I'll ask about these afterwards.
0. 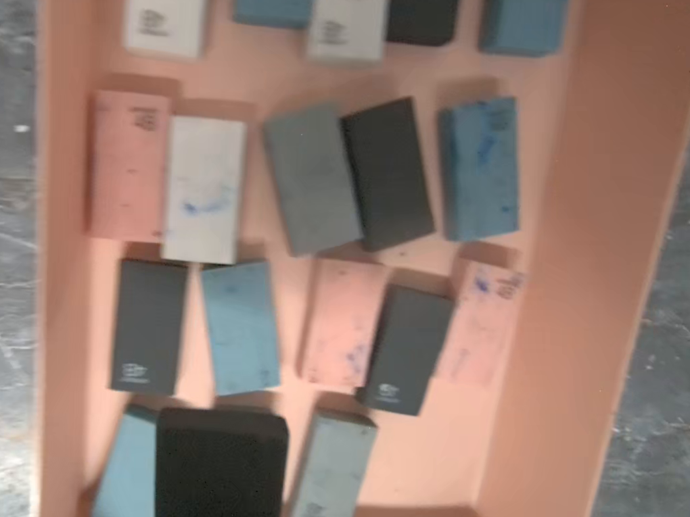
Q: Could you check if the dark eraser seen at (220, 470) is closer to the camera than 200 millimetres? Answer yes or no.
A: yes
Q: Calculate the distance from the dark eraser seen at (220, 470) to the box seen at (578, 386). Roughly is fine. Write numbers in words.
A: one hundred forty-six millimetres
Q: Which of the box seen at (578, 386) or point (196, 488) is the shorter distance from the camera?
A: point (196, 488)
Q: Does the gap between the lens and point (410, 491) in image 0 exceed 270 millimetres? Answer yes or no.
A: no
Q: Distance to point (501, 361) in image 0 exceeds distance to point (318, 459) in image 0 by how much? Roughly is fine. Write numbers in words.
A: thirty-one millimetres
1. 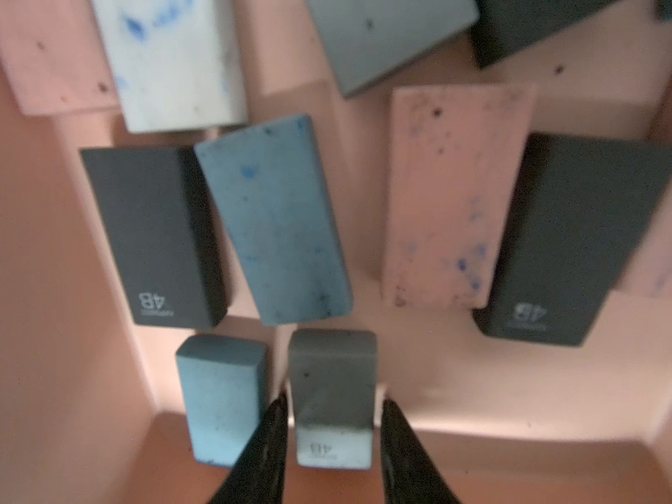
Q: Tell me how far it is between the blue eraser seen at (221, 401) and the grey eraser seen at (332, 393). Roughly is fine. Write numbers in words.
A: thirty-four millimetres
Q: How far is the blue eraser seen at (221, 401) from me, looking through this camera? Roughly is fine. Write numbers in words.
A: eighty-six millimetres
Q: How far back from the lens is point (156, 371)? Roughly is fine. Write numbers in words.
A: one hundred one millimetres
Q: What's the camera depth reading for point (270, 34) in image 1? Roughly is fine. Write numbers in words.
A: sixty-one millimetres
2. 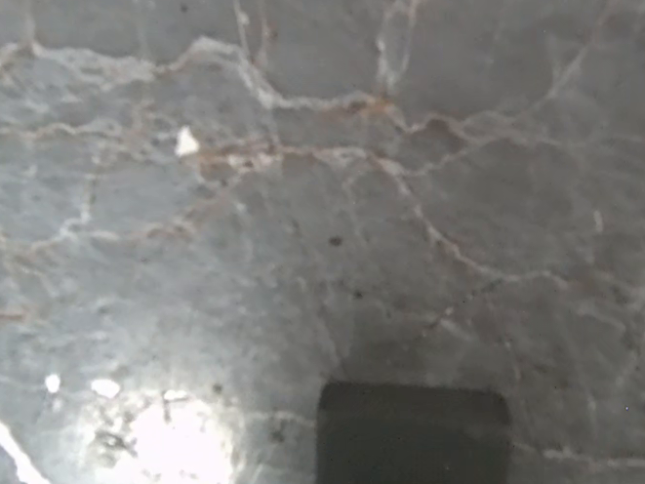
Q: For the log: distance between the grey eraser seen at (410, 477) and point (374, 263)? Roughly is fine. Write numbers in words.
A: twenty-six millimetres
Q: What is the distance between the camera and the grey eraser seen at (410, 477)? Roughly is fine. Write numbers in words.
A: eighty-five millimetres
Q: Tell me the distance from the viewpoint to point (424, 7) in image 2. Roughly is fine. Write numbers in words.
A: eighty millimetres
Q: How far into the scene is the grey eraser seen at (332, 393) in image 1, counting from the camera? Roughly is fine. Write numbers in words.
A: eighty-one millimetres
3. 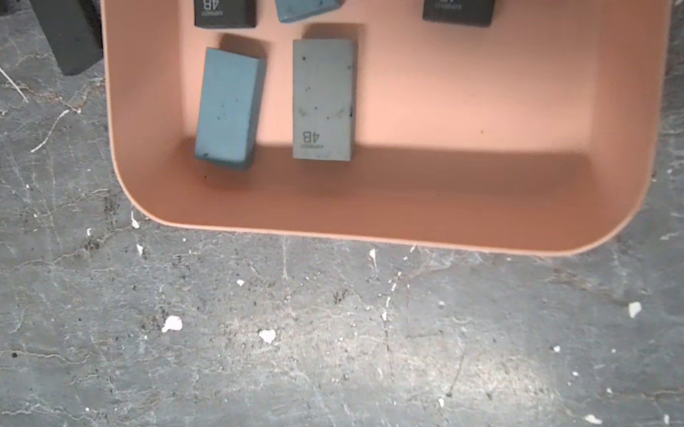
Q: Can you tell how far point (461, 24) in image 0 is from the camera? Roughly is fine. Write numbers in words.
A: one hundred eighty-seven millimetres
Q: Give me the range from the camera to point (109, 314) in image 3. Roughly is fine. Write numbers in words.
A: two hundred fifty-nine millimetres
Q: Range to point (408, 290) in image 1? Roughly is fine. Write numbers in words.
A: sixty-nine millimetres
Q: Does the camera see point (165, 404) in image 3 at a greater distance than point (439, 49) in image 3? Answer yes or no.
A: yes
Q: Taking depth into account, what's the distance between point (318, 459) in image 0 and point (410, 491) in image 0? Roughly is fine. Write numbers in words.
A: fifty-two millimetres
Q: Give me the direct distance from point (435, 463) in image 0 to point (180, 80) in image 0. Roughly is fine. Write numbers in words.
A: one hundred seventy-nine millimetres
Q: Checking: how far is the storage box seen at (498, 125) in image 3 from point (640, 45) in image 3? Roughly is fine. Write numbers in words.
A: fifty-five millimetres
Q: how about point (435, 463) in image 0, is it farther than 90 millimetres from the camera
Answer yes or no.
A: yes
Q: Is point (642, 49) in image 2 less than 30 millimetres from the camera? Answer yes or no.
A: no
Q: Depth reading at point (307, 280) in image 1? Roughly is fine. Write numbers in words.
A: seventy millimetres
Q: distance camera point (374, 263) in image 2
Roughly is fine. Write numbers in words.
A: eighty-nine millimetres
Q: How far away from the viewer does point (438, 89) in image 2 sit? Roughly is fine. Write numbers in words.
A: eighty-two millimetres
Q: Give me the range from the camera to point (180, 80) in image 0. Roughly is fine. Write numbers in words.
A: one hundred fifty-one millimetres
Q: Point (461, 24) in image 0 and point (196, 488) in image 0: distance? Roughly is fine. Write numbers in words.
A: one hundred seventy-two millimetres
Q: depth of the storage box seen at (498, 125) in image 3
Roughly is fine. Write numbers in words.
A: one hundred ninety-three millimetres
